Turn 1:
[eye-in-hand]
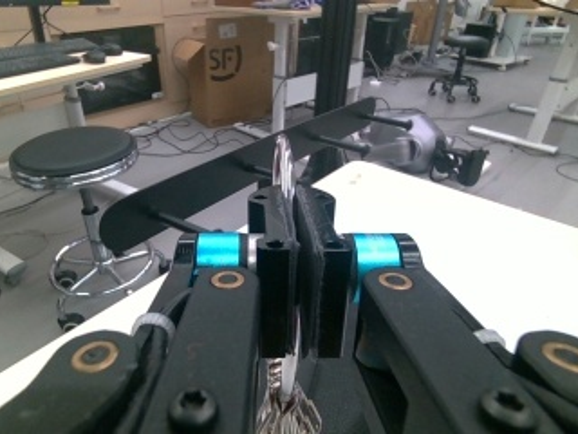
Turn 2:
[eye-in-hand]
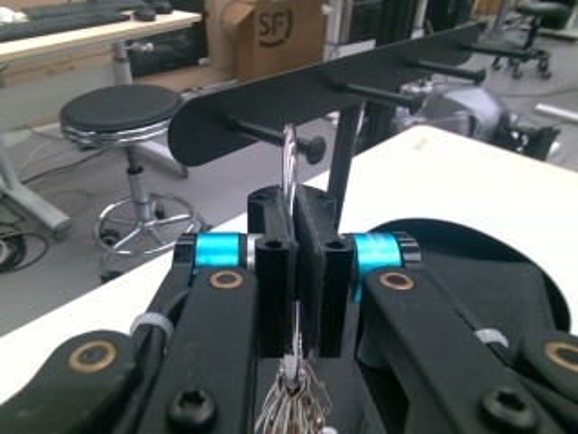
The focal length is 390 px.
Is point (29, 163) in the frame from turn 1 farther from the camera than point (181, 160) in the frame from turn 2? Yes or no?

yes

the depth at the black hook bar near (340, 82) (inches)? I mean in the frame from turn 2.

approximately 7.2 inches

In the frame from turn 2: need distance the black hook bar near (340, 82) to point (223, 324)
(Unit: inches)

approximately 5.9 inches

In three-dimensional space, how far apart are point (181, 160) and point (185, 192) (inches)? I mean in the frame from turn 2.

approximately 58.2 inches

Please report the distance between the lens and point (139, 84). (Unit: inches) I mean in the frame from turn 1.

approximately 96.3 inches

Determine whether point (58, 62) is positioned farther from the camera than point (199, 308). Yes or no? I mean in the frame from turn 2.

yes

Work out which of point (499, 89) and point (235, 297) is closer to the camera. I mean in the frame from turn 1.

point (235, 297)

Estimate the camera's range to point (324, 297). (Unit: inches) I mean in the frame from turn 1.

approximately 3.3 inches

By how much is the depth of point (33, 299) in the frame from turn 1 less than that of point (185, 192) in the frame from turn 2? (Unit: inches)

15.4 inches

